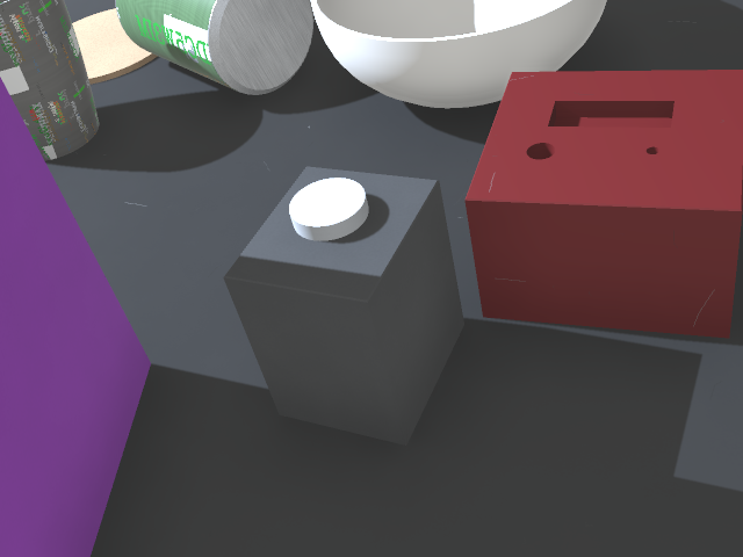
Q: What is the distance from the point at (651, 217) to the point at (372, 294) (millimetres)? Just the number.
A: 102
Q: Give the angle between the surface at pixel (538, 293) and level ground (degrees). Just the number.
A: 90
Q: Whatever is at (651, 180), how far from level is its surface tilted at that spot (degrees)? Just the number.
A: 0
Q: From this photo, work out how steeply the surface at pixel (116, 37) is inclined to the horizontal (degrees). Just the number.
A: 0
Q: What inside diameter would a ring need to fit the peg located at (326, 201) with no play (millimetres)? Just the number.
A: 27
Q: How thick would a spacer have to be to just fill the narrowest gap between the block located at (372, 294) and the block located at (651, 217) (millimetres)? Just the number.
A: 8
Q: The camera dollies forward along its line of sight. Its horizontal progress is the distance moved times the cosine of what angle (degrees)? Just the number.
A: 41
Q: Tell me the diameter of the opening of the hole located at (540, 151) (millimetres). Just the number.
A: 11
